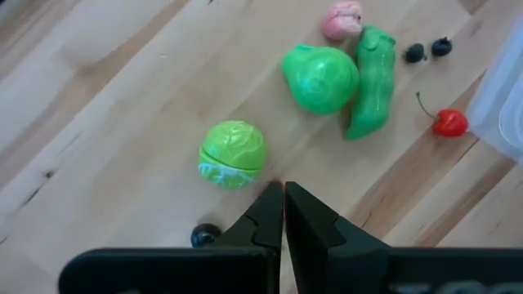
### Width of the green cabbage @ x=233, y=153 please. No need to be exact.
Somewhere near 5 cm.

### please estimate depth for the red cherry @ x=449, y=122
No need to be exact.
Close to 22 cm.

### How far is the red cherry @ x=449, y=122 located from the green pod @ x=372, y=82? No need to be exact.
Around 8 cm, point to point.

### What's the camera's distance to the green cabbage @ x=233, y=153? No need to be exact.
That's 18 cm.

